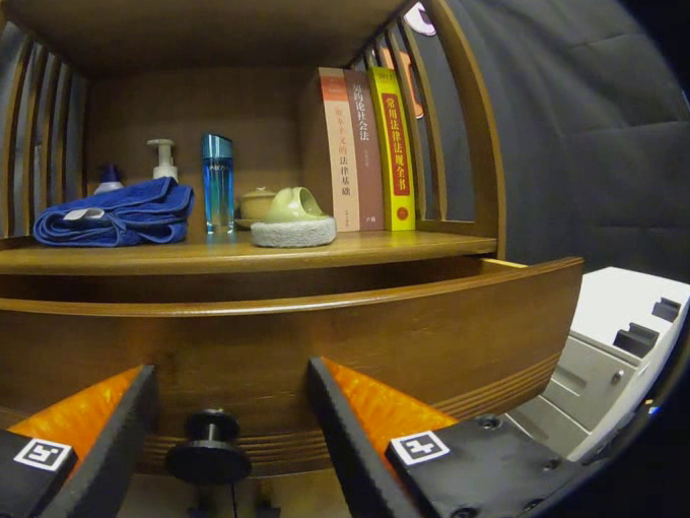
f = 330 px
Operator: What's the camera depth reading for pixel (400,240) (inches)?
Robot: That's 14.0 inches.
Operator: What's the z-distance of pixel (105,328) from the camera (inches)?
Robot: Depth: 4.8 inches.
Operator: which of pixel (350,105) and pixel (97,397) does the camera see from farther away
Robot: Pixel (350,105) is more distant.
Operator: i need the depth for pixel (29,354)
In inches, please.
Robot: Pixel (29,354) sits about 4.2 inches away.
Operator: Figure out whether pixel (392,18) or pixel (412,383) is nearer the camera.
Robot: The nearer one is pixel (412,383).
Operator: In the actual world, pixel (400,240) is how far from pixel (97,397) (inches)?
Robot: ~12.4 inches
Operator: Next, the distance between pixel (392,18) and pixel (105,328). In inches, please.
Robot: approx 23.6 inches
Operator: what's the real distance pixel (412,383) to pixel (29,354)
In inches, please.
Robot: About 8.4 inches, straight-line.
